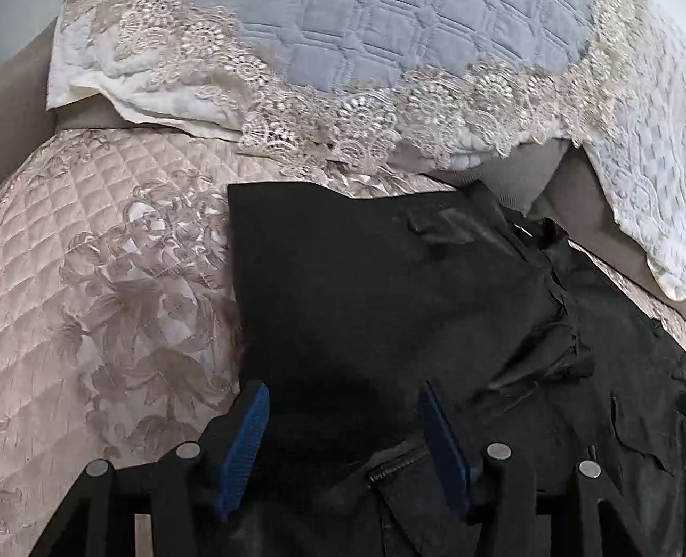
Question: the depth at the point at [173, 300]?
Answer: 185 millimeters

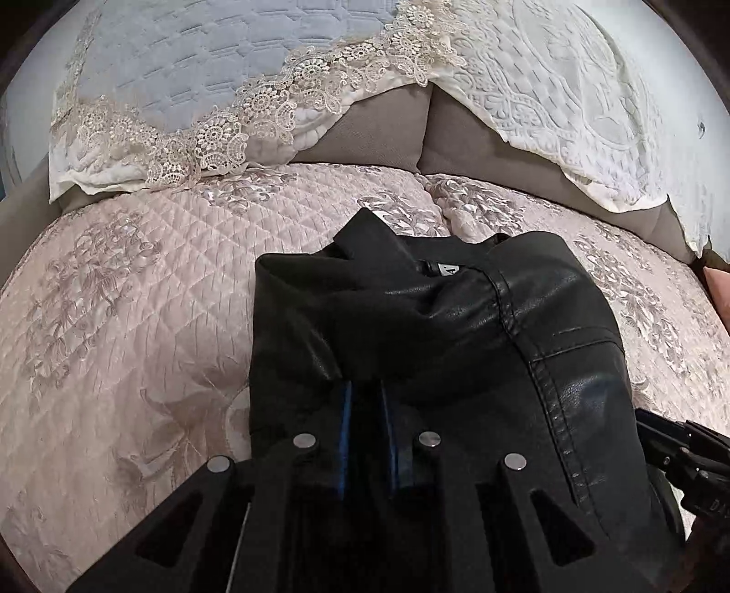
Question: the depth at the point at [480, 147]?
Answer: 351 millimeters

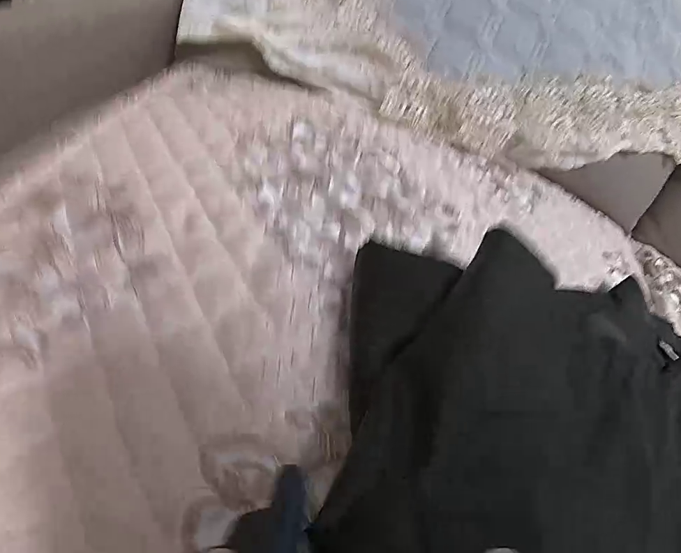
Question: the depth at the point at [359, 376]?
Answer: 202 millimeters

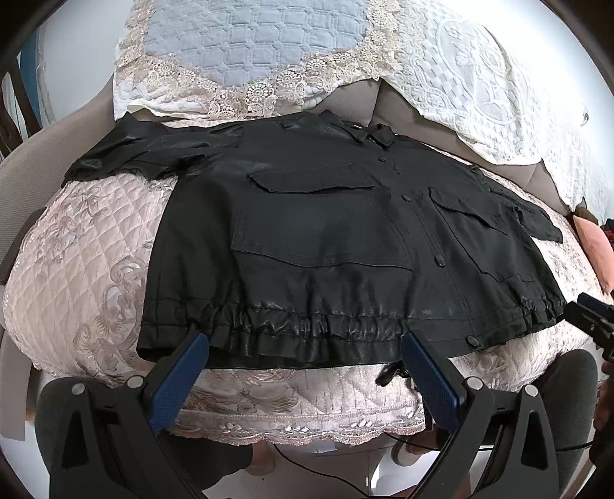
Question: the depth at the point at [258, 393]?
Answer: 150 millimeters

